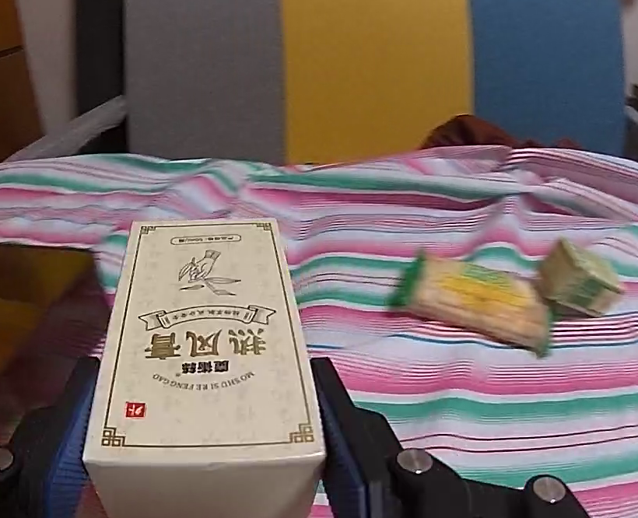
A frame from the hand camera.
Operator: Estimate the real-world distance between the small green pack near [580, 277] and the cream box near [206, 358].
A) 7.7 cm B) 14.2 cm C) 26.2 cm
Robot: C
Operator: Estimate the real-world distance between the point at [124, 63] and the point at [222, 366].
A) 25.2 cm B) 214.8 cm C) 105.2 cm D) 51.5 cm
Robot: C
Operator: Estimate the real-world distance between the point at [499, 425] and the point at [282, 379].
A) 3.6 cm B) 18.6 cm C) 10.7 cm D) 6.2 cm
Robot: B
Operator: Estimate the real-world distance between the point at [404, 10] and the point at [488, 97].
A) 23.3 cm B) 12.8 cm
Robot: A
Operator: The small green pack near [580, 277] or the cream box near [206, 358]: which one is nearer the camera?
A) the cream box B) the small green pack
Robot: A
Operator: Please identify which of the point at [499, 425] and the point at [488, 97] is nearest the camera.
A) the point at [488, 97] B) the point at [499, 425]
Robot: B
Operator: Is it more than 200 cm from the camera to the point at [124, 63]?
A) Yes B) No
Robot: B
Operator: What is the distance between the camera and the point at [404, 10]?
A) 206.6 cm B) 131.1 cm C) 83.2 cm
Robot: C
